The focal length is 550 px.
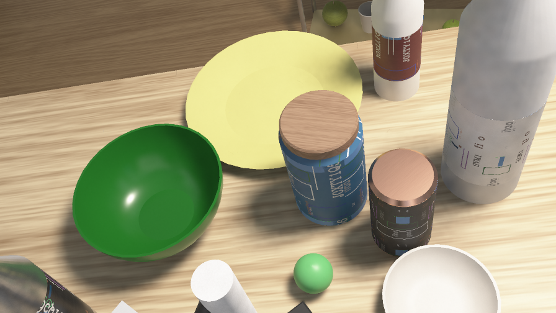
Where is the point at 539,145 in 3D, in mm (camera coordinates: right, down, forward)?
(313, -14, 662)

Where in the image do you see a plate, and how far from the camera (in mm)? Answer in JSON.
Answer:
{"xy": [262, 89], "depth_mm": 782}

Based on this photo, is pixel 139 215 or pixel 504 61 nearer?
pixel 504 61

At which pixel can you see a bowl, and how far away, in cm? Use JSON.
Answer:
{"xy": [149, 193], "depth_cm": 71.2}

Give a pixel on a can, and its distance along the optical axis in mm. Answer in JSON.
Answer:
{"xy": [402, 200], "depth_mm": 514}

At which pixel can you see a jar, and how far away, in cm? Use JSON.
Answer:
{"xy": [324, 156], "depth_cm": 53.1}

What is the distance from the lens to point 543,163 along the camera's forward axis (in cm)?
64.7

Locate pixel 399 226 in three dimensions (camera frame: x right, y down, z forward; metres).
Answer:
(0.121, 0.070, 0.549)

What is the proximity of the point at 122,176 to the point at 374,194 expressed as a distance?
0.34 meters

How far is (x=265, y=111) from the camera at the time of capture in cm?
75.8

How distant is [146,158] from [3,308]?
269 millimetres

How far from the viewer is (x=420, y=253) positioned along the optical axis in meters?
0.58

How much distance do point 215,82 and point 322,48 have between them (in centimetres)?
16.1

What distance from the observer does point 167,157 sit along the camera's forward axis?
2.335 ft

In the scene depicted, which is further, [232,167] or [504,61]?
[232,167]

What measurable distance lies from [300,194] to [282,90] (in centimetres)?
21.6

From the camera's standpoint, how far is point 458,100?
525 mm

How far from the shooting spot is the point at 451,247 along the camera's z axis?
57.7 cm

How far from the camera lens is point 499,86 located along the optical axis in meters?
0.47

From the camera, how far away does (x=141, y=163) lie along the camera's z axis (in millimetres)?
711
